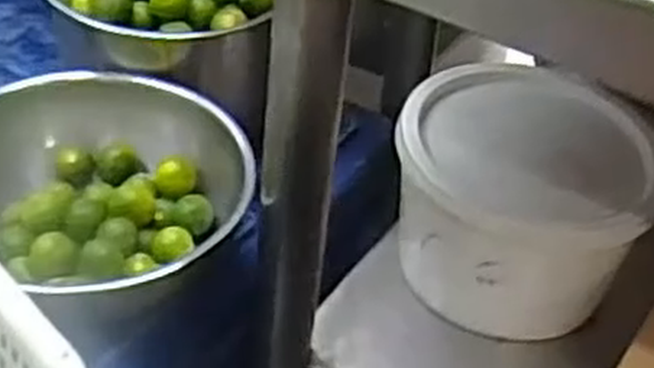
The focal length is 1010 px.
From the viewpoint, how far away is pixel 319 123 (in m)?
0.518

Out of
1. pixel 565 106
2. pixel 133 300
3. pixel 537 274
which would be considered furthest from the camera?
pixel 565 106

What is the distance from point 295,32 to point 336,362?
240 mm

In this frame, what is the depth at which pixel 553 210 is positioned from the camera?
23.38 inches

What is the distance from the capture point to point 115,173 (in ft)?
2.125

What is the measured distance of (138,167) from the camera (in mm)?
653

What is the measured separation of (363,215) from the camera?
705 millimetres

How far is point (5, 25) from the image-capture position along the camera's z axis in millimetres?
832

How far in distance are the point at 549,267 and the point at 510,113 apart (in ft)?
0.396

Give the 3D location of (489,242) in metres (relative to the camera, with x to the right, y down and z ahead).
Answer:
(0.096, 0.035, 0.595)

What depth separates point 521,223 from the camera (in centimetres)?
58.5

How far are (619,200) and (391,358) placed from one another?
173 mm

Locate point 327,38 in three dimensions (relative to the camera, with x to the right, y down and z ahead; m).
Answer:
(0.000, -0.070, 0.486)

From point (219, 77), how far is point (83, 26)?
0.323 ft

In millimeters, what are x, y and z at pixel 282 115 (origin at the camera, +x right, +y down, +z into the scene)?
(-22, -35, 514)

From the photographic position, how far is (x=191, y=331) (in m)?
0.585

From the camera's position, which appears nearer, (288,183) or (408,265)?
(288,183)

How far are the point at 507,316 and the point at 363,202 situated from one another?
0.132 m

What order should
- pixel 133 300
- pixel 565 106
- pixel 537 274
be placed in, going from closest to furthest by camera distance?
pixel 133 300, pixel 537 274, pixel 565 106

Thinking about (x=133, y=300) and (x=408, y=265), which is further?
(x=408, y=265)

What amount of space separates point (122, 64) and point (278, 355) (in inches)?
8.46

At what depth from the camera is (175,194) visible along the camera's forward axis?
24.90 inches
